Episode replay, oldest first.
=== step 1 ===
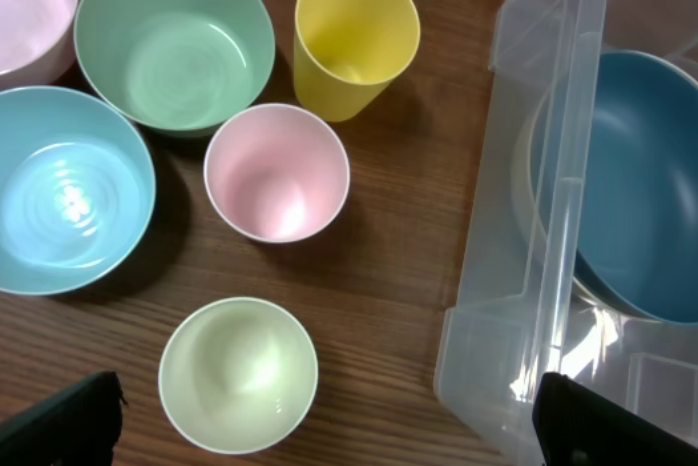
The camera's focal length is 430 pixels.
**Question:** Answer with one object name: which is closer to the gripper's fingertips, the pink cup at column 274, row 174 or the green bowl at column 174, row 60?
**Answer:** the pink cup

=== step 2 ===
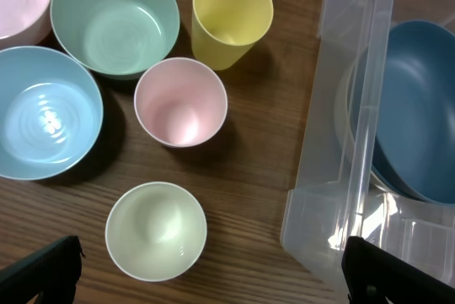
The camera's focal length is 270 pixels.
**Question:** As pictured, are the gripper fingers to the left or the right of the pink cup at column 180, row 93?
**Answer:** right

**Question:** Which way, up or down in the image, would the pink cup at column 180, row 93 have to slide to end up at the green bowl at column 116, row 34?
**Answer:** up

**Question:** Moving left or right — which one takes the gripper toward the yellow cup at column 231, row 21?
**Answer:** right

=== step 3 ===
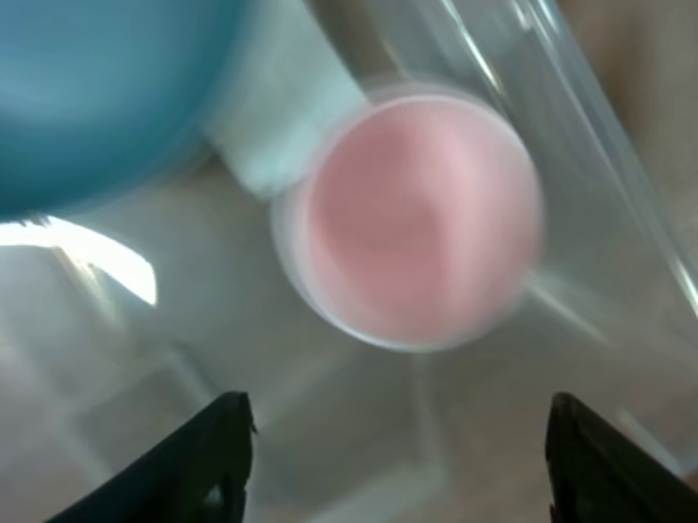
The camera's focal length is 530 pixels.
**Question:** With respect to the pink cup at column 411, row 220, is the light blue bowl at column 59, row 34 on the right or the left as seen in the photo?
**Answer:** left

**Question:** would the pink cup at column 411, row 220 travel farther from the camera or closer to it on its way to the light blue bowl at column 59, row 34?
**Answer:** farther

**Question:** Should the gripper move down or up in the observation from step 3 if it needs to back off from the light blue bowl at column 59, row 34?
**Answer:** down

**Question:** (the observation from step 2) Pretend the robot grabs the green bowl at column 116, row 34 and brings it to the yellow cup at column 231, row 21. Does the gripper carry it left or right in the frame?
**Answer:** right

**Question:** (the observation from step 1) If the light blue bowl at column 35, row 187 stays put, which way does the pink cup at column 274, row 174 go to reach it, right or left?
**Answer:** left

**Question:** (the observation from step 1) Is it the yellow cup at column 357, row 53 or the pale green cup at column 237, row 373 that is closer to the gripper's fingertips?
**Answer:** the pale green cup

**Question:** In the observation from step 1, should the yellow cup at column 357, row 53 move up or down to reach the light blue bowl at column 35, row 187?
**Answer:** down

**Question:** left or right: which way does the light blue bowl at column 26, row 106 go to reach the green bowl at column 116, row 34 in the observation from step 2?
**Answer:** right

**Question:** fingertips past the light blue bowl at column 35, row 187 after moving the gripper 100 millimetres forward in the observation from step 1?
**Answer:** no

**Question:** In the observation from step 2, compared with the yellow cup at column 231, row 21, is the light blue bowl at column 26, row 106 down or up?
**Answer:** down

